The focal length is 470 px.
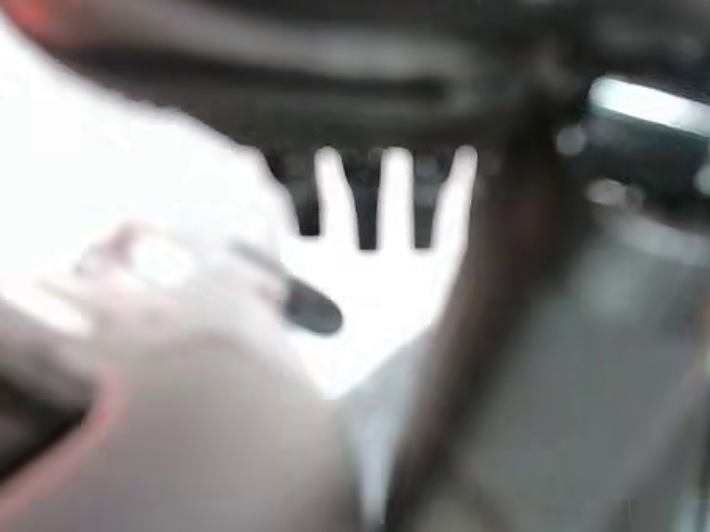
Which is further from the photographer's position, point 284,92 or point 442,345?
point 442,345

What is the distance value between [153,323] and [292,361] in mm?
37

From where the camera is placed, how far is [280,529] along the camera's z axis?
0.288ft

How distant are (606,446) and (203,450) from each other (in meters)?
0.067

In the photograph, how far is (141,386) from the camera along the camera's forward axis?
89mm

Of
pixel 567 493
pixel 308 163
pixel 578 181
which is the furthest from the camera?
pixel 308 163

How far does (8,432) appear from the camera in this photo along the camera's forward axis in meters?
0.074

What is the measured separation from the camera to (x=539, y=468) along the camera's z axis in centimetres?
7.0

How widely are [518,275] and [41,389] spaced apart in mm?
77

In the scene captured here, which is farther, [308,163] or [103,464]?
[308,163]

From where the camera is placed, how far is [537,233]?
0.051m

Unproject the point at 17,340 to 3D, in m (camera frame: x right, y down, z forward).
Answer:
(-0.056, 0.013, 0.085)

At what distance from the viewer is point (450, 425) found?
0.254ft

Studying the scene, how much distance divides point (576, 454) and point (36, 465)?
0.079 meters

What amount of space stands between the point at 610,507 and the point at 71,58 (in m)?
0.095

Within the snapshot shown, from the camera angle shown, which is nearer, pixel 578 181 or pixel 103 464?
pixel 578 181

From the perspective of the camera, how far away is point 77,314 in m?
0.098

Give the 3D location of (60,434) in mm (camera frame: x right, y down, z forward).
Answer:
(-45, 26, 77)

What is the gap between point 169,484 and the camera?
3.10 inches

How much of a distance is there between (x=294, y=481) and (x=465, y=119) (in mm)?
77

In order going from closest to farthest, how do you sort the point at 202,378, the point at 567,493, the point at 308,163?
the point at 567,493 → the point at 202,378 → the point at 308,163

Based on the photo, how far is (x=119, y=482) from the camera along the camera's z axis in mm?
75

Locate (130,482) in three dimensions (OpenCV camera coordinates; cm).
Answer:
(-3.5, 3.4, 7.6)
